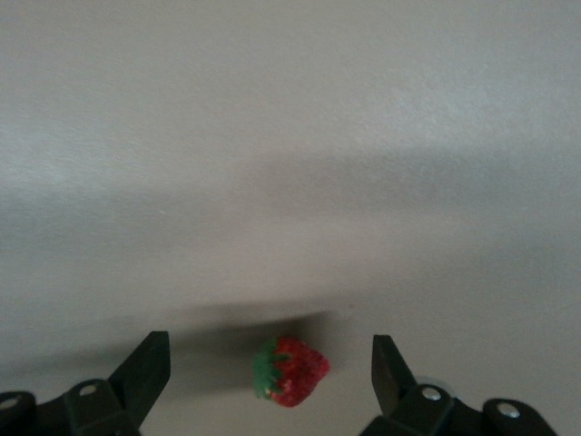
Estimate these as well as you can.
Q1. Compute the distance from the fingertips to the strawberry at <289, 368>. [inches]
A1. 0.4 inches

